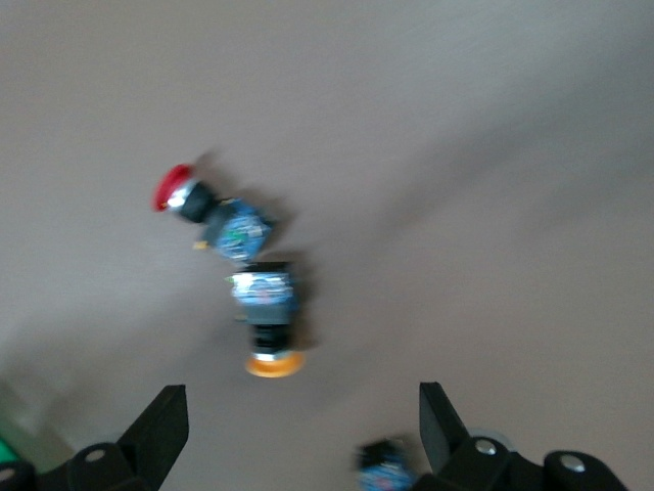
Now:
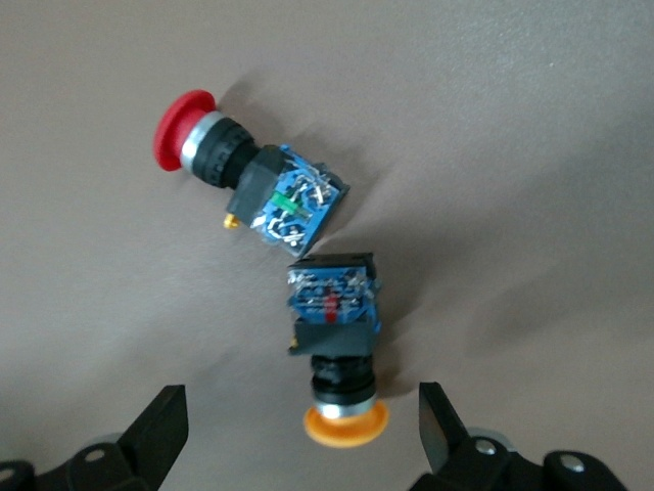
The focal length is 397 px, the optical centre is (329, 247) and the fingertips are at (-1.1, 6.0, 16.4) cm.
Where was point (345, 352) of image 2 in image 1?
[275, 322]
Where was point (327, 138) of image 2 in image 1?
[262, 191]
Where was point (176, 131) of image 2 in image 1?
[168, 191]
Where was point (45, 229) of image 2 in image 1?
[70, 243]
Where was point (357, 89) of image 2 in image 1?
[280, 162]
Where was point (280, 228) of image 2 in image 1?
[234, 250]
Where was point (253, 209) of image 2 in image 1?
[216, 238]
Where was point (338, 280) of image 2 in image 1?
[270, 281]
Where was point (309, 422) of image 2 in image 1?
[251, 364]
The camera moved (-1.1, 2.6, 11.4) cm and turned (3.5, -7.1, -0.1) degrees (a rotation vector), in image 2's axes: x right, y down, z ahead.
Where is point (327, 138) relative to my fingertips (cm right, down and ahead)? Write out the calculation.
In image 1: (262, 191)
Lens distortion: small
Corrected for the turn = (262, 191) rotated by (-3.5, 7.1, 0.1) degrees = (312, 216)
Disparity in y = 216 − 138 = 78 px
Pixels from centre = 216 − 247 = -31 px
Depth = (focal length × move down − pixels from centre × move ahead) / disparity = (397 × 2.6 − (-31) × 11.4) / 78 = (1032.2 − (-353.4)) / 78 = 1385.6 / 78 = 17.8 cm
Right of the camera = (x − centre x) × depth / focal length = (327 − 329) × 17.8 / 397 = -0.1 cm
Down from the camera = (y − centre y) × depth / focal length = (138 − 247) × 17.8 / 397 = -4.9 cm
From the fingertips = (right, down, depth) − fingertips = (-0.1, -4.9, 17.8) − (-1.1, 6.0, 16.4) = (1.0, -10.9, 1.4) cm
If I closed now, would that point be between the fingertips? no
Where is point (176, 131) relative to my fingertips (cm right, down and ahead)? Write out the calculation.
In image 1: (168, 191)
Lens distortion: small
Corrected for the turn = (168, 191) rotated by (-3.5, 7.1, 0.1) degrees = (224, 217)
Disparity in y = 217 − 131 = 86 px
Pixels from centre = 217 − 247 = -30 px
Depth = (focal length × move down − pixels from centre × move ahead) / disparity = (397 × 2.6 − (-30) × 11.4) / 86 = (1032.2 − (-342)) / 86 = 1374.2 / 86 = 16.0 cm
Right of the camera = (x − centre x) × depth / focal length = (176 − 329) × 16.0 / 397 = -6.2 cm
Down from the camera = (y − centre y) × depth / focal length = (131 − 247) × 16.0 / 397 = -4.7 cm
From the fingertips = (right, down, depth) − fingertips = (-6.2, -4.7, 16.0) − (-1.1, 6.0, 16.4) = (-5.1, -10.7, -0.4) cm
If I closed now, would that point be between the fingertips? no
